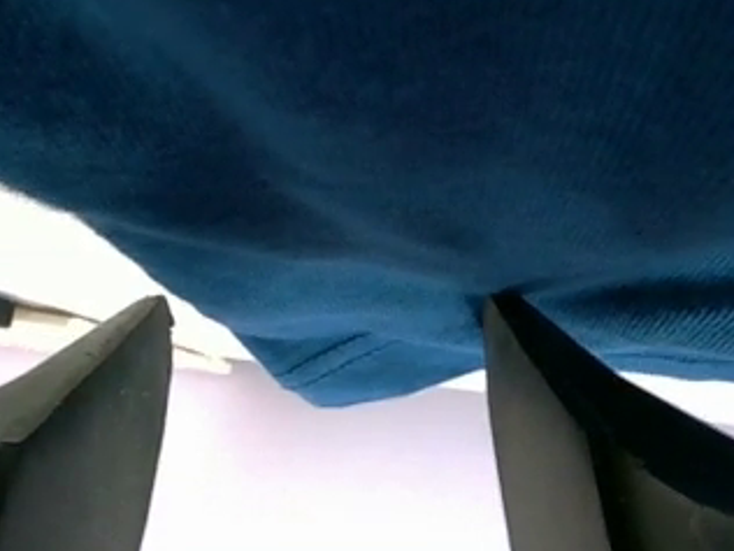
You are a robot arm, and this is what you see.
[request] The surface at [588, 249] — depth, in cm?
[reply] 10.8cm
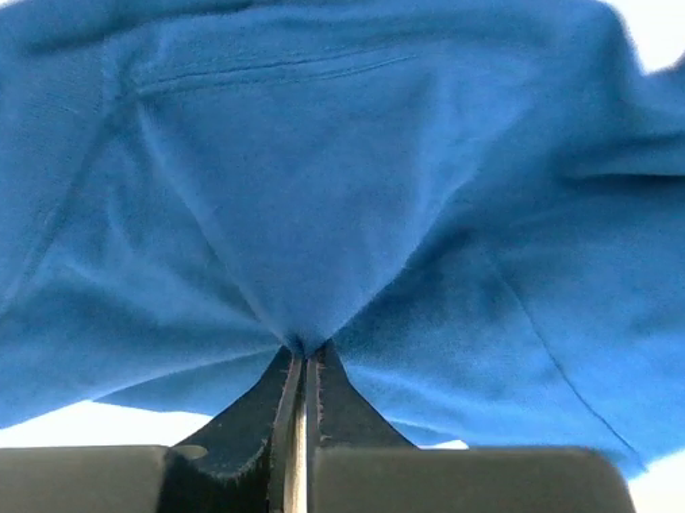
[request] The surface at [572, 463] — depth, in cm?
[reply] 3.3cm
